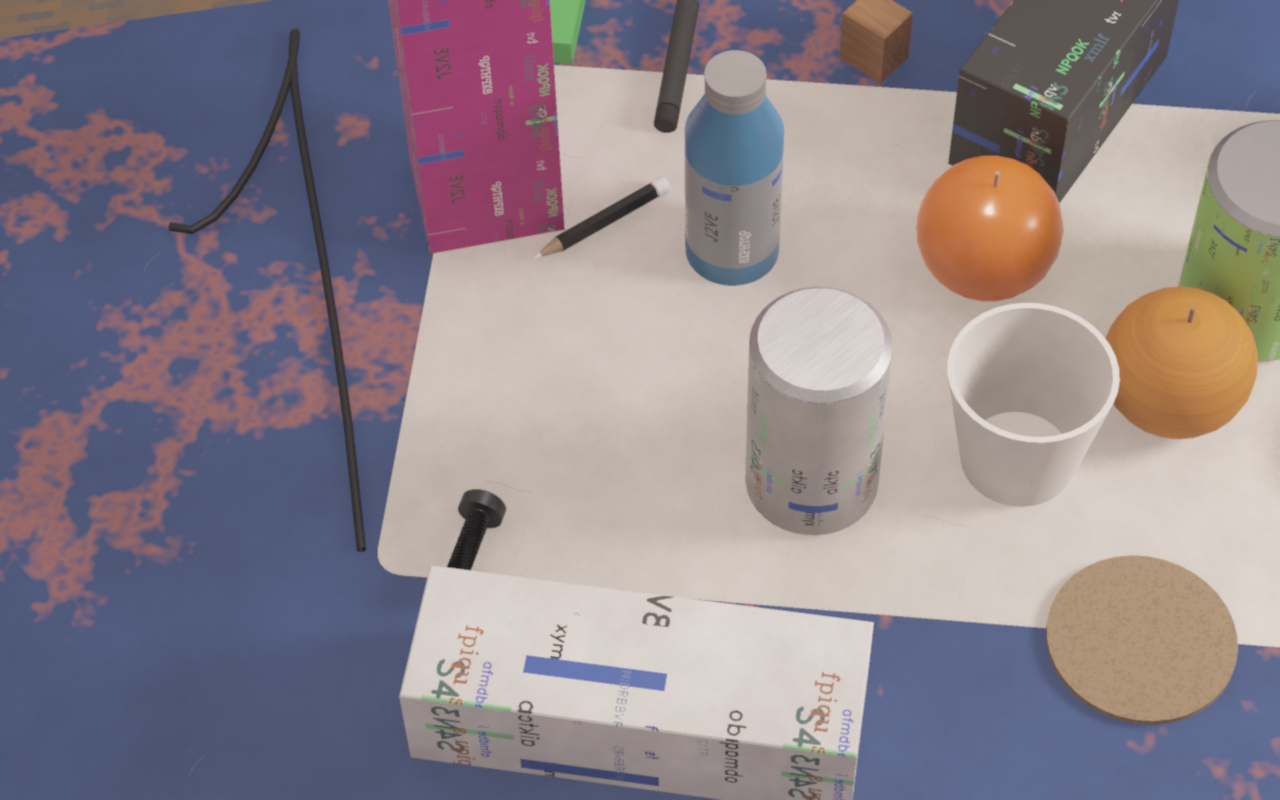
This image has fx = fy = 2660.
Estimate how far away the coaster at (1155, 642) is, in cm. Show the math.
Real size ≈ 9.0 cm
Endpoints: (1047, 621), (1236, 659)
Apparent size = sqrt((1236 - 1047)^2 + (659 - 621)^2) = 193 px
Depth = focal length * real size / apparent size = 2660 * 9.0 / 193 = 124.0 cm
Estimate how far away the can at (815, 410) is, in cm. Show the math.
Real size ≈ 6.4 cm
Endpoints: (747, 409), (885, 412)
Apparent size = sqrt((885 - 747)^2 + (412 - 409)^2) = 138 px
Depth = focal length * real size / apparent size = 2660 * 6.4 / 138 = 123.4 cm
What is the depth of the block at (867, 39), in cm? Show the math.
Real size ≈ 3.8 cm
Endpoints: (841, 37), (909, 44)
Apparent size = sqrt((909 - 841)^2 + (44 - 37)^2) = 68 px
Depth = focal length * real size / apparent size = 2660 * 3.8 / 68 = 148.6 cm
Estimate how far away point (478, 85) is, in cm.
130.8
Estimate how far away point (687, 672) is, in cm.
119.3
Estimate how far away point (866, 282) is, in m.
1.39
